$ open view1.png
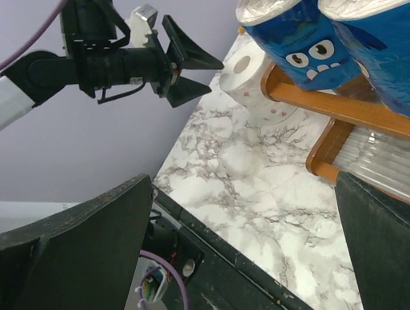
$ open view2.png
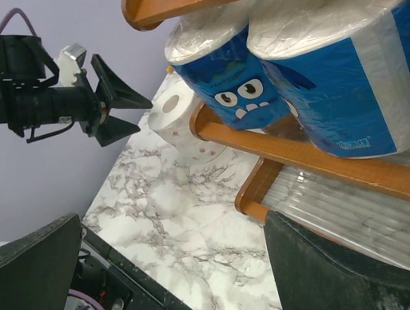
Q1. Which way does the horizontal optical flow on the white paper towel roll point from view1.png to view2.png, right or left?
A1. left

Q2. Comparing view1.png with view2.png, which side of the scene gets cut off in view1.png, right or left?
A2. right

